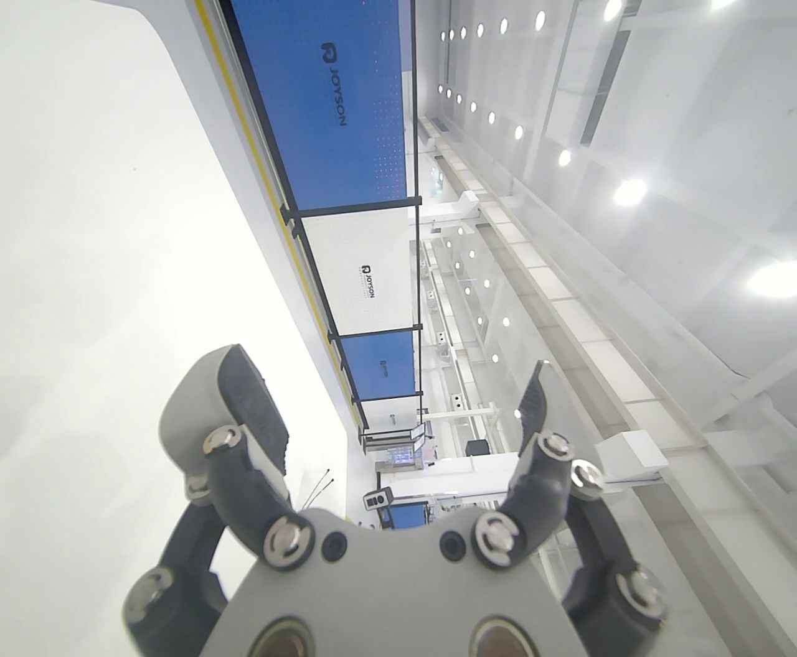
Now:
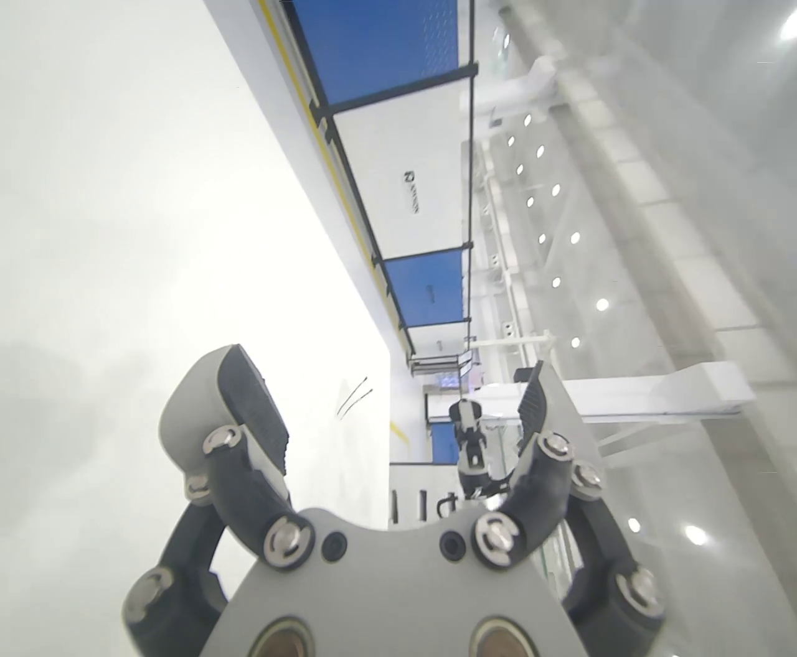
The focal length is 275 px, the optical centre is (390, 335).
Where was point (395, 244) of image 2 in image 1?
[351, 324]
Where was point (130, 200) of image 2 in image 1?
[153, 331]
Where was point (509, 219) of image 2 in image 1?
[451, 304]
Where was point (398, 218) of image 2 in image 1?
[355, 300]
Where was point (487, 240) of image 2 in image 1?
[433, 319]
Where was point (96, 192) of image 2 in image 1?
[132, 331]
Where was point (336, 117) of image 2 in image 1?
[303, 219]
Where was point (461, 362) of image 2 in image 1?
[414, 436]
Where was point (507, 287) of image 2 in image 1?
[454, 361]
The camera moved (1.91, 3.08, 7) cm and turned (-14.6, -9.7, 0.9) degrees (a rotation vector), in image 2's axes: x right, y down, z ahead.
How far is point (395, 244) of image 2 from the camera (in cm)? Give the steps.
Match in image 1: (351, 324)
Lens distortion: small
With the camera's turn undone = (351, 324) rotated by (14.6, 9.7, -0.9) degrees = (397, 252)
Disparity in y = 252 - 244 = 8 px, too small to triangulate
Depth by eye ≈ 221.3 cm
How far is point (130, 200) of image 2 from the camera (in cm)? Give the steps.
Match in image 1: (153, 331)
Lens distortion: small
With the camera's turn undone = (153, 331) rotated by (14.6, 9.7, -0.9) degrees = (218, 267)
Disparity in x = 218 - 130 = 88 px
Pixels from centre = 218 - 390 = -172 px
Depth = (focal length × move right - pixels from centre × move ahead) / disparity = (275 × 1.91 - (-172) × 7) / 88 = (525.25 - (-1204)) / 88 = 1729.25 / 88 = 19.7 cm
